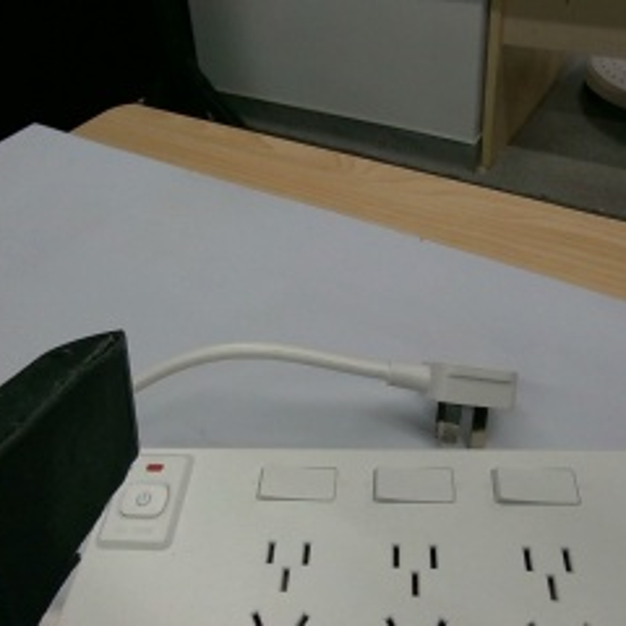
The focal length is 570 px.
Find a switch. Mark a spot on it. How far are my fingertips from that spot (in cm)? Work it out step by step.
Where the fingertips would meet: at (390, 345), depth: about 11.2 cm
Switch: at (402, 483), depth: about 21.0 cm
Forward = object depth - fingertip depth = 21.0 - 11.2 = 9.8 cm
Right of the fingertips: about 1.2 cm
Down from the fingertips: about 5.7 cm
Straight-line distance = sqrt(forward^2 + right^2 + down^2) = sqrt(9.8^2 + 1.2^2 + 5.7^2) = 11.4 cm
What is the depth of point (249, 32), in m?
1.560
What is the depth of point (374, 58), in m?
1.427
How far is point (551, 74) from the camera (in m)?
1.710
